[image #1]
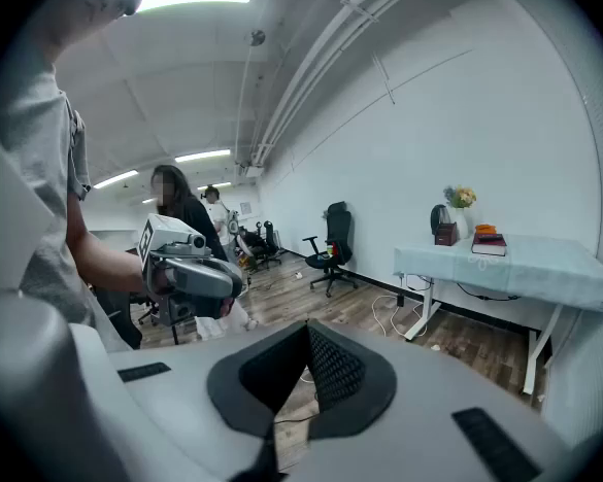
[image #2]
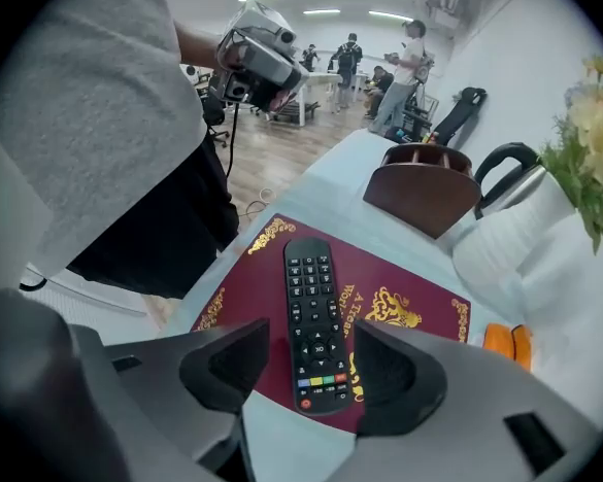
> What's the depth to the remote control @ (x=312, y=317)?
0.4ft or so.
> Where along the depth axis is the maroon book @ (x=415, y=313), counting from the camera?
Somewhere near 0.4ft.
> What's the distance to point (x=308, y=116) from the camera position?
7.6ft from the camera.
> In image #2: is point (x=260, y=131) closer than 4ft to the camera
No
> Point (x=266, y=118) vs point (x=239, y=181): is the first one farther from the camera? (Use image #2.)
Yes
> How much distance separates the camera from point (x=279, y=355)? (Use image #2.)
Estimated at 0.4ft.
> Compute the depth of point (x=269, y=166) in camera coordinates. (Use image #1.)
About 14.9ft from the camera.
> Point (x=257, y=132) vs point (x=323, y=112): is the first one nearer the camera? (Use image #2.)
Yes
